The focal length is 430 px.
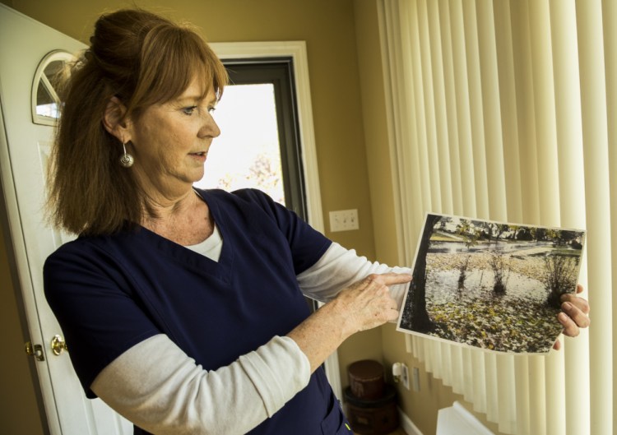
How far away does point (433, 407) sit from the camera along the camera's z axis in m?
2.14

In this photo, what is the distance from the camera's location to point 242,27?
2.37 meters

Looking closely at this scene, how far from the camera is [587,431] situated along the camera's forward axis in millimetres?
1173

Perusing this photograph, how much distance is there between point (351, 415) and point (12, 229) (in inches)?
77.1

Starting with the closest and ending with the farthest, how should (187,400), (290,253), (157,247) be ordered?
(187,400)
(157,247)
(290,253)

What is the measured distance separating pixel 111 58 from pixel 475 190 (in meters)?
1.21

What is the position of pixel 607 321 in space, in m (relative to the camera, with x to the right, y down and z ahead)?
(0.74, 0.26, 1.07)

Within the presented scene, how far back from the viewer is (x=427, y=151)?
1.81 meters

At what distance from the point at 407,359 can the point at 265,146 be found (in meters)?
1.46

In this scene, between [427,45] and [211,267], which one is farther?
[427,45]

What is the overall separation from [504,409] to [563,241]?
0.84 m

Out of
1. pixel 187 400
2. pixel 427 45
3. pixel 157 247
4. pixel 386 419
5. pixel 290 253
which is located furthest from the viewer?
pixel 386 419

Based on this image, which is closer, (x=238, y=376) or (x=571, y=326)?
(x=238, y=376)

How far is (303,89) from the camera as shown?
8.04 feet

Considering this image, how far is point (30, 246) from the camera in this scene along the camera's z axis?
5.08 feet

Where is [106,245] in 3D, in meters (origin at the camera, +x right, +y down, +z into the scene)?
(-0.36, 0.05, 0.78)

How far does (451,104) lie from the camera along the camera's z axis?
5.27ft

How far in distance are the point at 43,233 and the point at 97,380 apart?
1.18 metres

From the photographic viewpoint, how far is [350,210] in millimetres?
2578

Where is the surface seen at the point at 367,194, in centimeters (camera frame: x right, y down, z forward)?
(35, -14, 260)

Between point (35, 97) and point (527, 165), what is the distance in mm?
1788

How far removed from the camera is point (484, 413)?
1.65m
